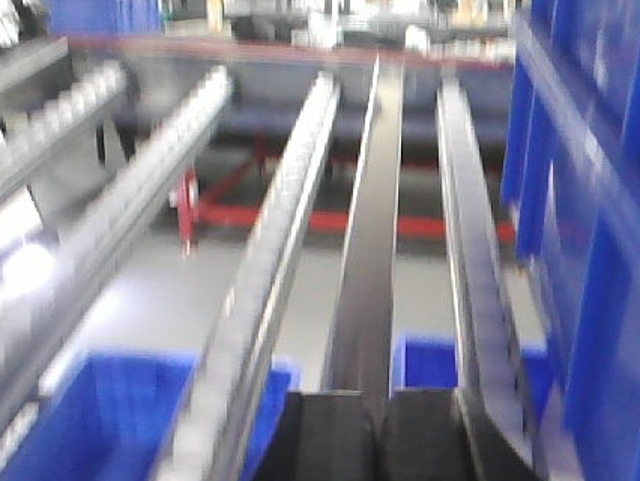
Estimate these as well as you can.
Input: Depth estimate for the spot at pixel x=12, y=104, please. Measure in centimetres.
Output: 94.0
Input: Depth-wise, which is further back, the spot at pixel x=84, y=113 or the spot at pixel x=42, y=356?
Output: spot at pixel x=84, y=113
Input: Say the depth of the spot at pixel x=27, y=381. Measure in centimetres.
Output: 48.3
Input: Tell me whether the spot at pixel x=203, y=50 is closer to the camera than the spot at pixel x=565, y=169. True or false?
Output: False.
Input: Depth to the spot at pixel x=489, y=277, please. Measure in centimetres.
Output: 55.6
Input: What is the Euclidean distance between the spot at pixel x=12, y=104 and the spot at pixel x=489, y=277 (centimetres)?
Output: 66.1
